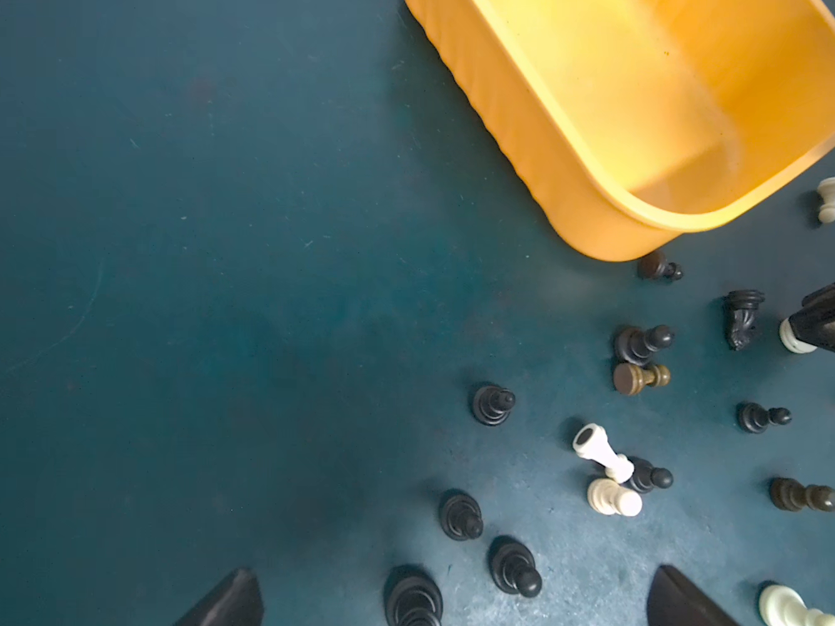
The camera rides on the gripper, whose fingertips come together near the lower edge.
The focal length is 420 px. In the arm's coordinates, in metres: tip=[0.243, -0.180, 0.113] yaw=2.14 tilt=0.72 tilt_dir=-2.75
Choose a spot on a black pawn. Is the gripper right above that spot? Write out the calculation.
Black pawn: pixel (459, 509)
Where the gripper would land: (419, 534)
Error right in the image ≈ 0.016 m
Error up in the image ≈ 0.011 m
Image right, in the arm's axes = (cos(yaw), sin(yaw)) = (cos(2.14), sin(2.14)) = (-0.539, 0.842)
Image up, in the arm's axes = (-sin(yaw), cos(yaw)) = (-0.842, -0.539)
Move = error right · image right + error up · image up = 0.016 · (-0.539, 0.842) + 0.011 · (-0.842, -0.539) = (-0.018, 0.008) m
New position = tip + move = (0.243, -0.180) + (-0.018, 0.008) = (0.225, -0.172) m
Length of the move = √((-0.018)² + 0.008²) = 0.01970 m
Lined up (within 0.02 m)? 0.01970 < 0.02, so yes
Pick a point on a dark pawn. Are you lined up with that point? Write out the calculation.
Dark pawn: pixel (792, 496)
Where the gripper would land: (419, 534)
Error right in the image ≈ 0.188 m
Error up in the image ≈ 0.014 m
Image right, in the arm's axes = (cos(yaw), sin(yaw)) = (cos(2.14), sin(2.14)) = (-0.539, 0.842)
Image up, in the arm's axes = (-sin(yaw), cos(yaw)) = (-0.842, -0.539)
Move = error right · image right + error up · image up = 0.188 · (-0.539, 0.842) + 0.014 · (-0.842, -0.539) = (-0.113, 0.151) m
New position = tip + move = (0.243, -0.180) + (-0.113, 0.151) = (0.130, -0.029) m
Length of the move = √((-0.113)² + 0.151²) = 0.189 m
Lined up (within 0.02 m)? 0.189 ≥ 0.02, so no
